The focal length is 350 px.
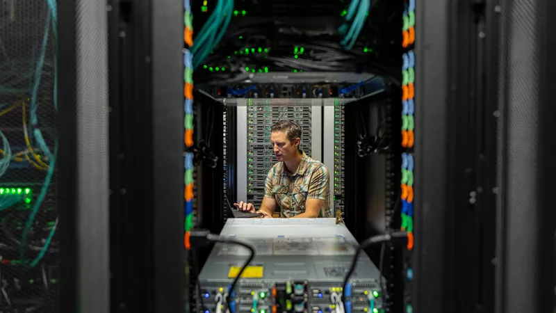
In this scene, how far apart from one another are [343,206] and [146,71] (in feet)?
3.89

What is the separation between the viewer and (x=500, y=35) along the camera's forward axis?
0.79 meters

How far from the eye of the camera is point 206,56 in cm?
111

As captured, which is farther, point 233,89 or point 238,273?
point 233,89

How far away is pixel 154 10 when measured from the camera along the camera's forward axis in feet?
2.63

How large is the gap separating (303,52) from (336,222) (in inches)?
30.6

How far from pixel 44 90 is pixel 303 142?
2.00 meters

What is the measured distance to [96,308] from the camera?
818 millimetres

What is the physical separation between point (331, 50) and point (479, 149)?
0.57m

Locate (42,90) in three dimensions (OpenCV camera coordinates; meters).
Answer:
(-0.73, -0.20, 1.09)

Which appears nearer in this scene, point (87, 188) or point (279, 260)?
point (87, 188)

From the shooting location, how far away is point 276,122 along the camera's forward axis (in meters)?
2.76

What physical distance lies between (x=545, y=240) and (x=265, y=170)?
211 centimetres

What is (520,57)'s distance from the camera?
31.4 inches

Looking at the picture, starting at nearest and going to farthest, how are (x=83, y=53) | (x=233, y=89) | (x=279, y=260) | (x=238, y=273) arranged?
(x=83, y=53) < (x=238, y=273) < (x=279, y=260) < (x=233, y=89)

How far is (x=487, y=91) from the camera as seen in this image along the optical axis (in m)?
0.80

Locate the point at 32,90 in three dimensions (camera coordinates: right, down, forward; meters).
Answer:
(-0.76, -0.21, 1.09)

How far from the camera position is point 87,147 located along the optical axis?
0.80 m

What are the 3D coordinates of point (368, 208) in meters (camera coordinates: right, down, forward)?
(0.35, 0.20, 1.35)

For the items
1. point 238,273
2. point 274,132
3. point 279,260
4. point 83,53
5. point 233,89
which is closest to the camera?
point 83,53

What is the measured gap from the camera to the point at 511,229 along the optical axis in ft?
2.68

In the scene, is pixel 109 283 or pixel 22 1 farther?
pixel 22 1

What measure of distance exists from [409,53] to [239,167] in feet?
6.26
